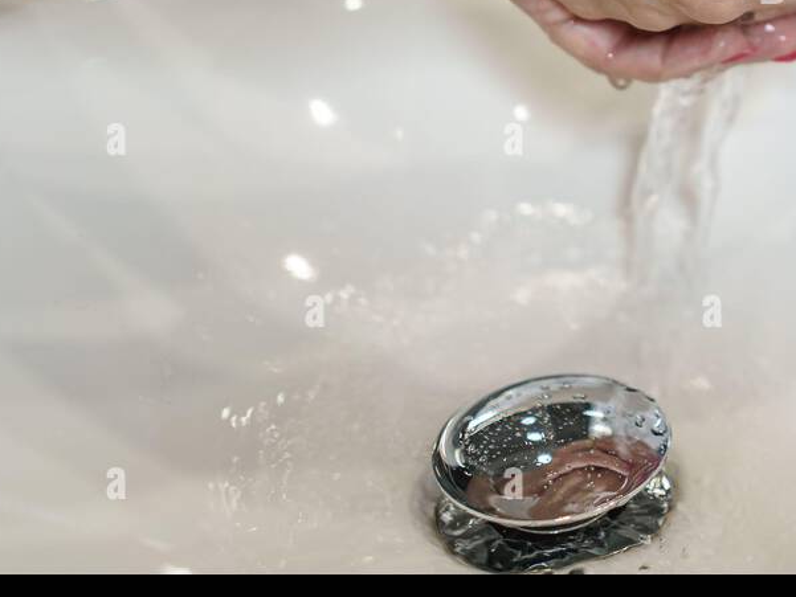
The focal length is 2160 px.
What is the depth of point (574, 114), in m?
0.769
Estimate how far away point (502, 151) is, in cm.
76.0
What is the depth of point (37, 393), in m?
0.635
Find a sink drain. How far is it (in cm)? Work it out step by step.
Pixel: (551, 474)
Edges: (432, 511), (672, 437)
Size in the image = sqrt((672 - 432)^2 + (511 - 437)^2) = 251 px
Physical size: about 7.4 cm
Depth = focal length * physical size / size in the image = 2160 * 7.4 / 251 = 63.7 cm
